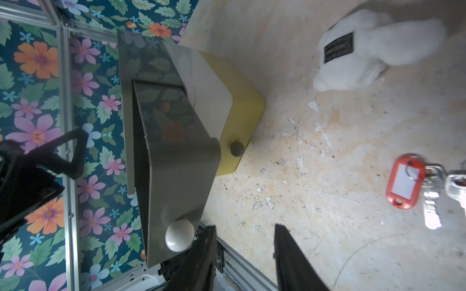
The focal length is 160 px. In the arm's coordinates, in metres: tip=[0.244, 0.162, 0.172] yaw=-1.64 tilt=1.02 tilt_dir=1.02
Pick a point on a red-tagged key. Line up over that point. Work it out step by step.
Red-tagged key: at (408, 171)
Where the gripper would land: (359, 184)
Gap right in the picture ≈ 0.041 m
Gap up in the picture ≈ 0.022 m
Picture right, in the arm's axes = (cos(yaw), sin(yaw)) = (cos(-1.64), sin(-1.64)) = (-0.069, -0.998)
Picture up, in the arm's axes = (-sin(yaw), cos(yaw)) = (0.998, -0.069)
Move = gap right · picture right + gap up · picture up = 0.041 · (-0.069, -0.998) + 0.022 · (0.998, -0.069) = (0.019, -0.042) m
Goal = tip + move = (0.244, 0.162) + (0.019, -0.042) = (0.263, 0.120) m
Length of the move = √(0.019² + (-0.042)²) = 0.046 m
Lined up before the move (within 0.02 m)? 0.046 ≥ 0.02, so no
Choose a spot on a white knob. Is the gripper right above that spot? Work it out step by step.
White knob: at (180, 230)
Where the gripper would land: (359, 184)
Gap right in the picture ≈ -0.091 m
Gap up in the picture ≈ -0.038 m
Picture right, in the arm's axes = (cos(yaw), sin(yaw)) = (cos(-1.64), sin(-1.64)) = (-0.069, -0.998)
Picture up, in the arm's axes = (-sin(yaw), cos(yaw)) = (0.998, -0.069)
Move = gap right · picture right + gap up · picture up = -0.091 · (-0.069, -0.998) + (-0.038) · (0.998, -0.069) = (-0.032, 0.093) m
Goal = tip + move = (0.244, 0.162) + (-0.032, 0.093) = (0.212, 0.255) m
Length of the move = √((-0.032)² + 0.093²) = 0.098 m
Lined up (within 0.02 m)? 0.098 ≥ 0.02, so no
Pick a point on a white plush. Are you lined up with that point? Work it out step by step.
White plush: at (387, 43)
Where the gripper would land: (359, 184)
Gap right in the picture ≈ 0.030 m
Gap up in the picture ≈ 0.124 m
Picture right, in the arm's axes = (cos(yaw), sin(yaw)) = (cos(-1.64), sin(-1.64)) = (-0.069, -0.998)
Picture up, in the arm's axes = (-sin(yaw), cos(yaw)) = (0.998, -0.069)
Move = gap right · picture right + gap up · picture up = 0.030 · (-0.069, -0.998) + 0.124 · (0.998, -0.069) = (0.122, -0.038) m
Goal = tip + move = (0.244, 0.162) + (0.122, -0.038) = (0.366, 0.124) m
Length of the move = √(0.122² + (-0.038)²) = 0.128 m
Lined up (within 0.02 m)? 0.128 ≥ 0.02, so no
